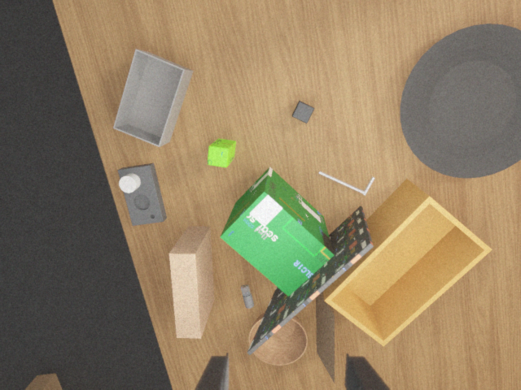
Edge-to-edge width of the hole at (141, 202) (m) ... 0.023
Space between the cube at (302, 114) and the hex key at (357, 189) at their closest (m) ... 0.068
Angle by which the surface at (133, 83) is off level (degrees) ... 90
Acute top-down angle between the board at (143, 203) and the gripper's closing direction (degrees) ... 80
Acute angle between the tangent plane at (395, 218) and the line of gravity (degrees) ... 0
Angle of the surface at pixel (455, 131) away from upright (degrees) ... 90
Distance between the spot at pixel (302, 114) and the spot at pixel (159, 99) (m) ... 0.192
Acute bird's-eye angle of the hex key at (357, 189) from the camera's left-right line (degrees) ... 24
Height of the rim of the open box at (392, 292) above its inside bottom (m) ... 0.081
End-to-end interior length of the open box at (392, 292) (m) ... 0.168
